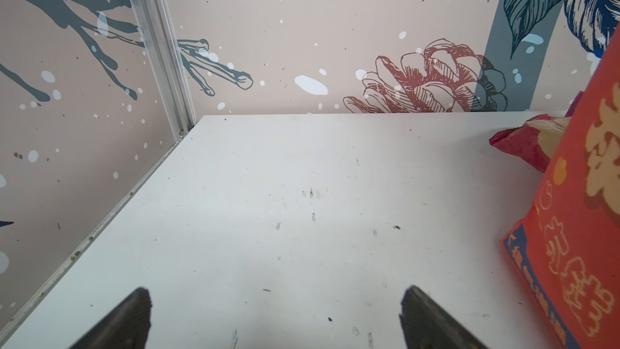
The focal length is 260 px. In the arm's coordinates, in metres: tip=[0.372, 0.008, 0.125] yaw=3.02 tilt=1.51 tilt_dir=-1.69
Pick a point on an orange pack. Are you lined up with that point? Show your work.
Orange pack: at (572, 247)
Where the gripper would land if it went straight down: below the picture
Error right in the picture ≈ 0.161 m
Error up in the picture ≈ 0.037 m
Picture right, in the arm's axes = (cos(yaw), sin(yaw)) = (cos(3.02), sin(3.02)) = (-0.993, 0.121)
Picture up, in the arm's axes = (-sin(yaw), cos(yaw)) = (-0.121, -0.993)
Move = error right * picture right + error up * picture up = 0.161 * (-0.993, 0.121) + 0.037 * (-0.121, -0.993) = (-0.164, -0.017) m
Target = tip + move = (0.372, 0.008) + (-0.164, -0.017) = (0.208, -0.009) m
Distance to move = sqrt((-0.164)^2 + (-0.017)^2) = 0.165 m
Lined up (within 0.02 m)? 0.165 >= 0.02, so no
